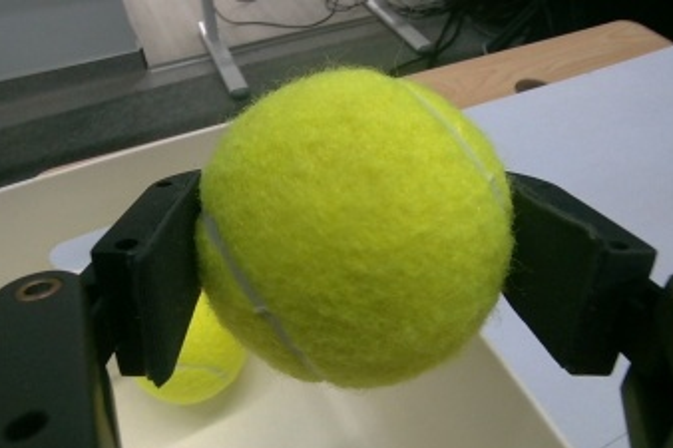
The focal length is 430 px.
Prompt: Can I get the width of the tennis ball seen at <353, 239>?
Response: Approximately 6.8 cm.

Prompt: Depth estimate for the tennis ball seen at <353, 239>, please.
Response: Approximately 7.9 cm.

